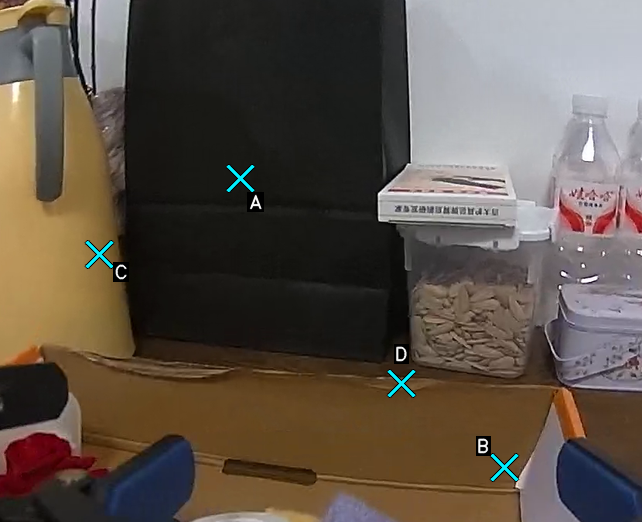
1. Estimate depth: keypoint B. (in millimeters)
291 mm
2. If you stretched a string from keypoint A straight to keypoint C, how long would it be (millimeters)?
135 mm
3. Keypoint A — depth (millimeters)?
489 mm
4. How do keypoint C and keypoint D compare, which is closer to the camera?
keypoint D
